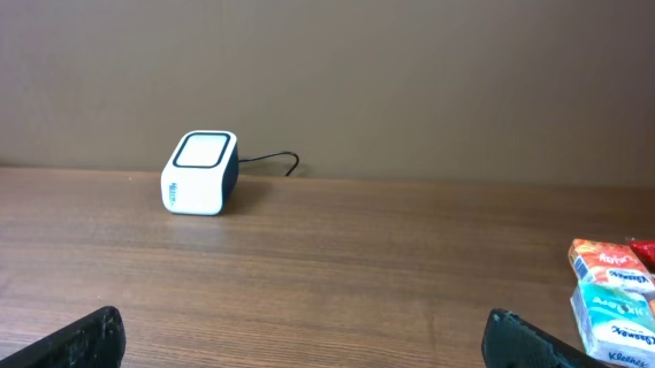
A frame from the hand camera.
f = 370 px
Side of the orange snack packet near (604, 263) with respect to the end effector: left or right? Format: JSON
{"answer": "right"}

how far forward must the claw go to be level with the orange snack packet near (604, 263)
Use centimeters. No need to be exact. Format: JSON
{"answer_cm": 23}

